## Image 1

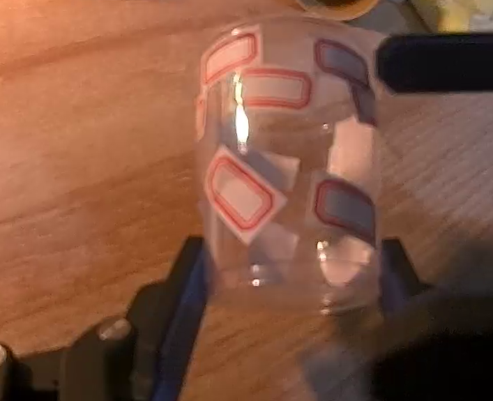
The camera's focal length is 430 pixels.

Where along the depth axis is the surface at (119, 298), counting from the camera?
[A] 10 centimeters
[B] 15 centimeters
[B]
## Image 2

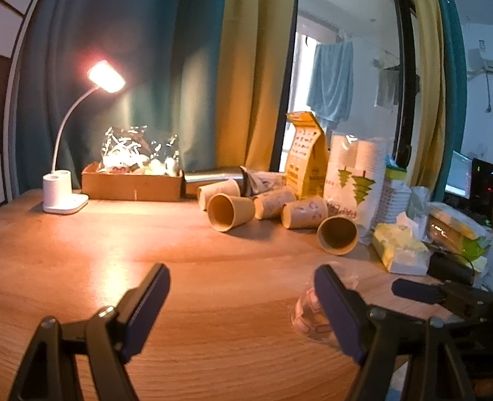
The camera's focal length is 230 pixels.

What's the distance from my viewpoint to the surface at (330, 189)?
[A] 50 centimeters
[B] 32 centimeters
[A]
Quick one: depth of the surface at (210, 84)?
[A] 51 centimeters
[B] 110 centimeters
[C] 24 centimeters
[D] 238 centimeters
[A]
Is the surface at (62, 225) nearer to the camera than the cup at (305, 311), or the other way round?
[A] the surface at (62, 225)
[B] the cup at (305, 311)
[B]
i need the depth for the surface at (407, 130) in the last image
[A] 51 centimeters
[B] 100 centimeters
[B]
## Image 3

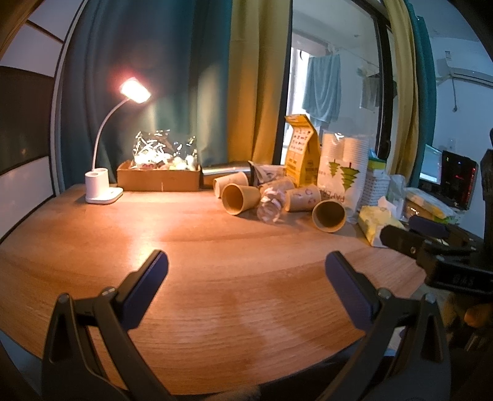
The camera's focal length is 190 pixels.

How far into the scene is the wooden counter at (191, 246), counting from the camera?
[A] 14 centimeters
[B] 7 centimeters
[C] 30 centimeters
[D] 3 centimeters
[C]
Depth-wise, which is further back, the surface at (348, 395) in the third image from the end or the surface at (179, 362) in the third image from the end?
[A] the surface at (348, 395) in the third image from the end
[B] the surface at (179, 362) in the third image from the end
[A]
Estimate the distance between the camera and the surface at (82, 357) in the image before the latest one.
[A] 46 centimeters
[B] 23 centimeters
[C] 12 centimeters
[C]
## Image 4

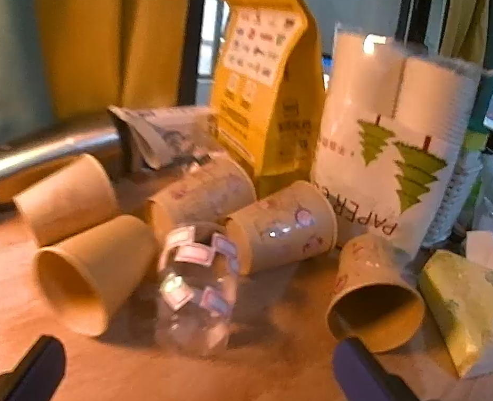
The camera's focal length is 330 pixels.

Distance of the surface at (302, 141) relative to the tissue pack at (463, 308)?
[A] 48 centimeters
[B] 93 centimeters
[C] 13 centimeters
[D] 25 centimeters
[D]
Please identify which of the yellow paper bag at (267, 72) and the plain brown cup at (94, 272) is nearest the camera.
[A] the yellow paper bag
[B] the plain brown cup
[B]
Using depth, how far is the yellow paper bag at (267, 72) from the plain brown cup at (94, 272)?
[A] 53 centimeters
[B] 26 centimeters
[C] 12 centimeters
[B]
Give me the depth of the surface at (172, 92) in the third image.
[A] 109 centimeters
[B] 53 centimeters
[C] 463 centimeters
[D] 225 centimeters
[B]
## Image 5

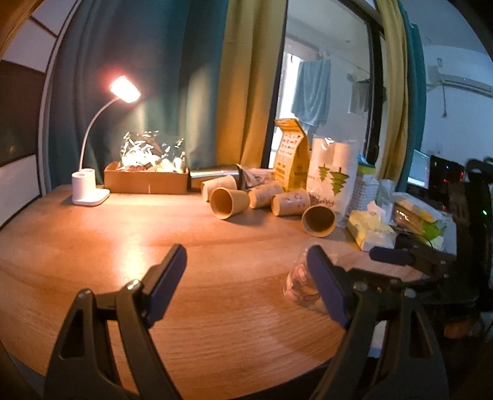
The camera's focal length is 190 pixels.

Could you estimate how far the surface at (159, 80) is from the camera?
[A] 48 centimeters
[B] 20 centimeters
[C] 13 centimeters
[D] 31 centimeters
[A]
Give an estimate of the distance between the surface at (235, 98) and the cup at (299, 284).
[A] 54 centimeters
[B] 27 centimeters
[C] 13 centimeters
[A]
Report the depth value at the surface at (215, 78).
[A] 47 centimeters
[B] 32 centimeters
[A]
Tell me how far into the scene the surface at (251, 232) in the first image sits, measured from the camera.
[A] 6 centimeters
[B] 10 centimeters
[B]
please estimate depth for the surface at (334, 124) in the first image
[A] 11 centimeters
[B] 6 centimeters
[A]
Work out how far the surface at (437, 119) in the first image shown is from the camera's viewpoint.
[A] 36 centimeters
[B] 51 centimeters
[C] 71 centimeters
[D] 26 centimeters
[D]
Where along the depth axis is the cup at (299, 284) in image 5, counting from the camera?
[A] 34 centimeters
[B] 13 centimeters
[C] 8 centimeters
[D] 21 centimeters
[D]
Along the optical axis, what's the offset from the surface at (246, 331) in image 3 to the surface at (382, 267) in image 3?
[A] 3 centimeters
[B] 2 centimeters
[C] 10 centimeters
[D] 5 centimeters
[C]
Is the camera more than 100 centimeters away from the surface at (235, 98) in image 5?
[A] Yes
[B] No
[B]
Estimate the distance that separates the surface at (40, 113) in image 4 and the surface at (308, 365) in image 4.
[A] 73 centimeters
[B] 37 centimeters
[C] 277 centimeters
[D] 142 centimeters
[B]
